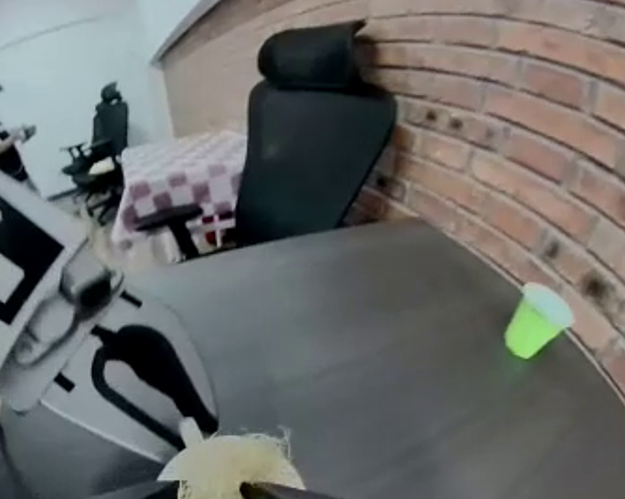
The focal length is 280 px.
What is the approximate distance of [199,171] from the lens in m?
1.02

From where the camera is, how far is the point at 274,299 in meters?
0.40

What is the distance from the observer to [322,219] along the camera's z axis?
32.01 inches

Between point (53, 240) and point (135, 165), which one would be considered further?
point (135, 165)

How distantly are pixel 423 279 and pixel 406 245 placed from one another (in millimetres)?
112

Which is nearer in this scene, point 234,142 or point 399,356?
point 399,356

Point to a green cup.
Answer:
[530, 324]

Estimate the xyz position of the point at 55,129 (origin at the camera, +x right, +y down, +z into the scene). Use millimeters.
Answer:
(-3055, -1858, 2778)

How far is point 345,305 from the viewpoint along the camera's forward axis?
0.41 metres

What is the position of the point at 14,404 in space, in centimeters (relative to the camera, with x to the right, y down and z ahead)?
(-14.0, 6.6, 7.1)

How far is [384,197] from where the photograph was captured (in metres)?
0.85

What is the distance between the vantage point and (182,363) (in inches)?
6.30

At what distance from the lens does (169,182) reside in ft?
3.19

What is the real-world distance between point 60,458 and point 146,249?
2256 mm

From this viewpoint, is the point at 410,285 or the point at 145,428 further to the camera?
the point at 410,285

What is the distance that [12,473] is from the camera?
10.6 cm

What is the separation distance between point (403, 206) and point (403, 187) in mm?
47

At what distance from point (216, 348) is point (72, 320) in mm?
211
